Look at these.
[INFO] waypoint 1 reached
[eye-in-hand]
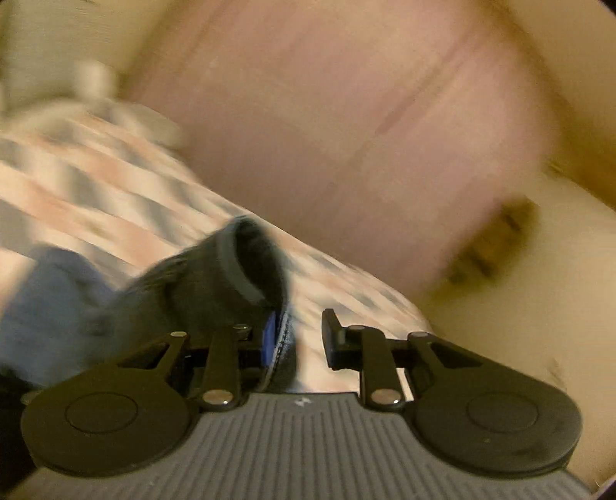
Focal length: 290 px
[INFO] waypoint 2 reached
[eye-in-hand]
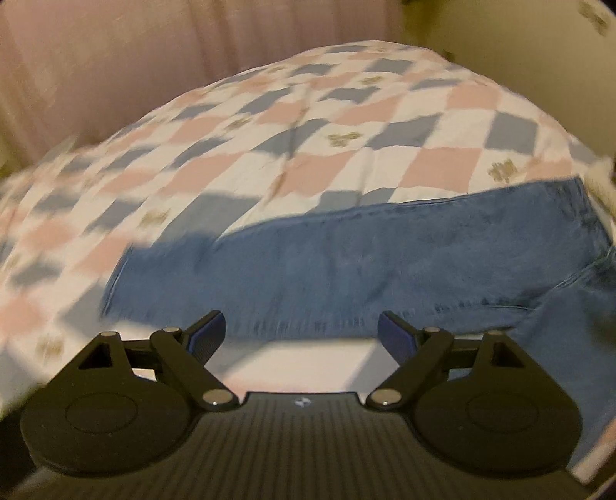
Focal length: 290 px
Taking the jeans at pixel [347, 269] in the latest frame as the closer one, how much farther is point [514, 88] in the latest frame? Roughly 2.7 feet
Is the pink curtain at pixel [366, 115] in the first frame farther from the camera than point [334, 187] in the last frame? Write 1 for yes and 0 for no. 1
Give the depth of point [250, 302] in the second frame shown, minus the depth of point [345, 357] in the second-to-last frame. 0.9 feet
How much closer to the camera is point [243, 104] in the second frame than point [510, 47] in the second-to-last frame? 1.5 feet
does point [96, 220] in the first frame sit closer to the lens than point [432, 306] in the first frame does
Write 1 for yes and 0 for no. 1
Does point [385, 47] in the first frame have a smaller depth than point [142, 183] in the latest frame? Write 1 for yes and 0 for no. 0
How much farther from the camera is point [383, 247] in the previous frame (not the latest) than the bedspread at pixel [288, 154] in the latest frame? 4.9 feet
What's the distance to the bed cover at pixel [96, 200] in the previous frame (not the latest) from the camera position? Roughly 1.9 feet
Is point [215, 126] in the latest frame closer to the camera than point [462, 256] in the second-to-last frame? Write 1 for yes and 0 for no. 1
